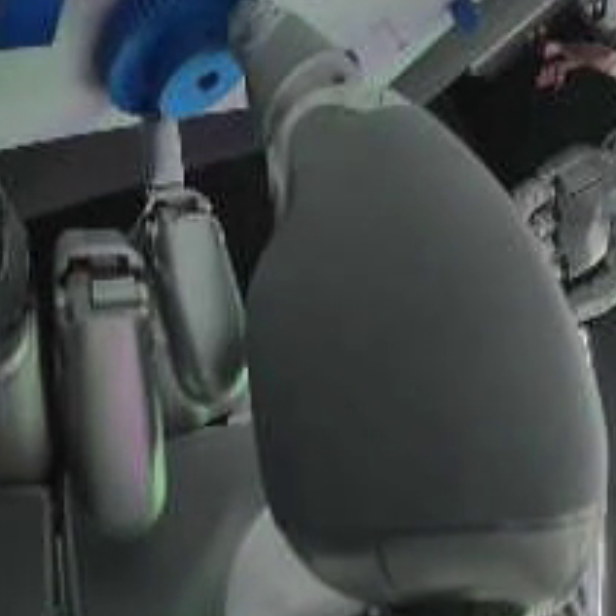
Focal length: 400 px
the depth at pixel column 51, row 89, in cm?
9.9 cm
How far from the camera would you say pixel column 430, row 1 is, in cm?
22.9 cm
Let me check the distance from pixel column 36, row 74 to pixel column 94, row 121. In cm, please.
4.1 cm
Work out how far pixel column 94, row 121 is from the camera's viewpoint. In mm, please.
129 mm
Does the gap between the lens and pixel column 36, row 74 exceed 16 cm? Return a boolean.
false
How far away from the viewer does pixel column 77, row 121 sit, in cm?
12.2 cm
